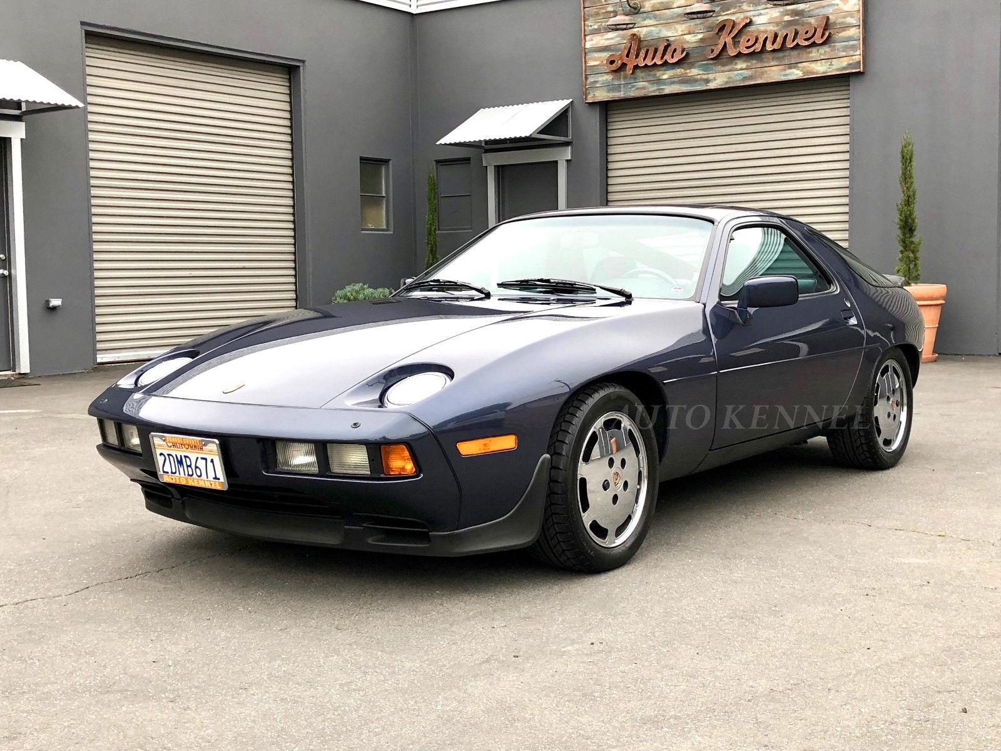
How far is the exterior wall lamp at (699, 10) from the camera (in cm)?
1328.1
